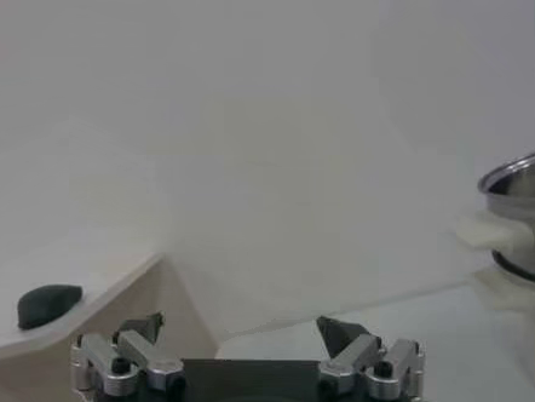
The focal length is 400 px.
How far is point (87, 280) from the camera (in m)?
0.662
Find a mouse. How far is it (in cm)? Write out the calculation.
Position in the image: (50, 300)
Edge pixels: (18, 315), (81, 290)
Size in pixels = sqrt((81 - 18)^2 + (315 - 290)^2) = 68 px
Real size: about 8.5 cm
Distance = focal length * real size / size in pixels = 400 * 8.5 / 68 = 50.0 cm
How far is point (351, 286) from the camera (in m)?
0.710
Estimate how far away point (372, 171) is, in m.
0.657
